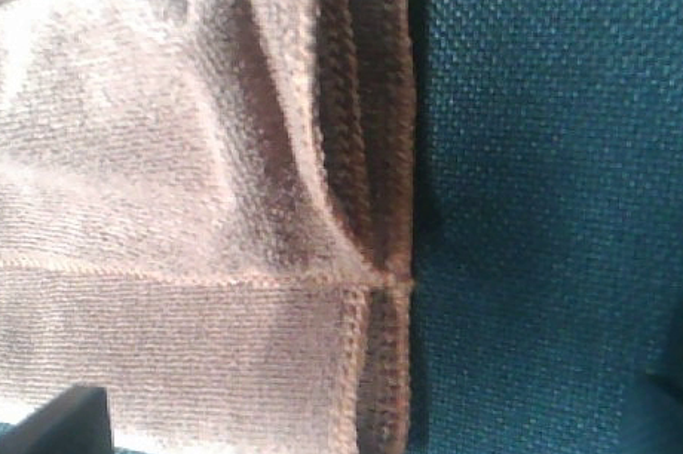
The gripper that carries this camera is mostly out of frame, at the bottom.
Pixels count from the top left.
To aim at the towel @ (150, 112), must I shift up or down in what my camera sees? Tell me briefly. The answer is up.
How far forward is the towel, measured from the fingertips along where the gripper points, in m? No need to be exact. Tell me briefly. 0.03 metres along the approach axis.
Is the towel to the gripper's left or to its right? Tell me briefly. My answer: left.
